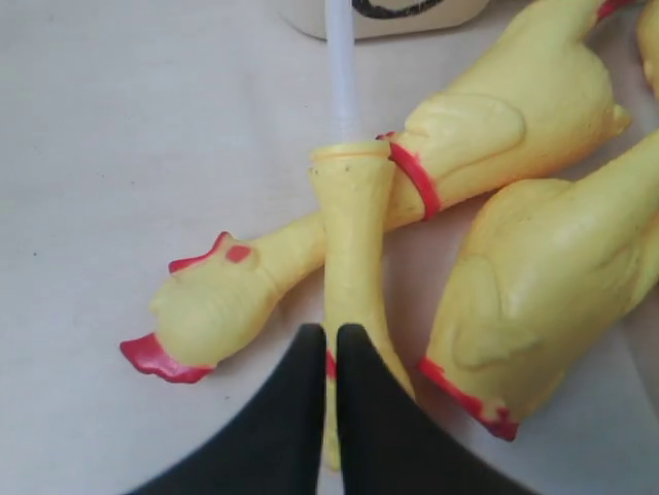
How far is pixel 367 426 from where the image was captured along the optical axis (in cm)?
7.6

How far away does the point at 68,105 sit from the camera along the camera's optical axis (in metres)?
0.296

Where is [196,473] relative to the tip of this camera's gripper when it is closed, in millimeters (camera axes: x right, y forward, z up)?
(-18, -57, 2)

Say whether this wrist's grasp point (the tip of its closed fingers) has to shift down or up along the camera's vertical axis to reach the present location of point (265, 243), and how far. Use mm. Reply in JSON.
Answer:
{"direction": "up", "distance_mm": 23}

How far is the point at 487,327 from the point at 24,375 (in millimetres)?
216

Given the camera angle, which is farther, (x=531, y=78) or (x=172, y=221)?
(x=172, y=221)

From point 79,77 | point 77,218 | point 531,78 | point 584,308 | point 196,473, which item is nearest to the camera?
point 196,473

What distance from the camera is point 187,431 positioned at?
0.243 meters

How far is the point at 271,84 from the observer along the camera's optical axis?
0.317m

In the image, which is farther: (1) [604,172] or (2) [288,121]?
(2) [288,121]

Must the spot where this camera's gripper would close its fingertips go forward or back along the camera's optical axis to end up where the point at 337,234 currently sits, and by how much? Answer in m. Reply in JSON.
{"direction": "forward", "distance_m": 0.100}

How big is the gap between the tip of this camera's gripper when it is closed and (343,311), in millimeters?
101

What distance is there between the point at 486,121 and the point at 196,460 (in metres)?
0.207

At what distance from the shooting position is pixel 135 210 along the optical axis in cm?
27.8

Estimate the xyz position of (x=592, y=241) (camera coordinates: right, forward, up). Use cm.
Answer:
(11.2, 21.6, -0.7)

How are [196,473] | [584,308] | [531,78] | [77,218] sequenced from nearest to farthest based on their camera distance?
[196,473] < [584,308] < [531,78] < [77,218]

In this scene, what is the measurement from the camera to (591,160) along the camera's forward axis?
31.9 cm

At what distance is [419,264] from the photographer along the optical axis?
28.5cm

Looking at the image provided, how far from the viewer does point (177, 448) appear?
9.46 inches

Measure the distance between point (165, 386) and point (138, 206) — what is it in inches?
3.81

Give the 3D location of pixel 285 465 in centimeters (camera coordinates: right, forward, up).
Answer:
(-0.5, 6.4, -3.0)

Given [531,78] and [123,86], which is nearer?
[531,78]

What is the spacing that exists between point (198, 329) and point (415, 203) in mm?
117

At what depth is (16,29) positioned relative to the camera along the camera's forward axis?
12.21 inches

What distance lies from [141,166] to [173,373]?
0.395 ft

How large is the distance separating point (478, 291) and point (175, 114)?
0.198m

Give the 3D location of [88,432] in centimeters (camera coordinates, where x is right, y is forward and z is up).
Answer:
(-11.2, 23.9, -9.7)
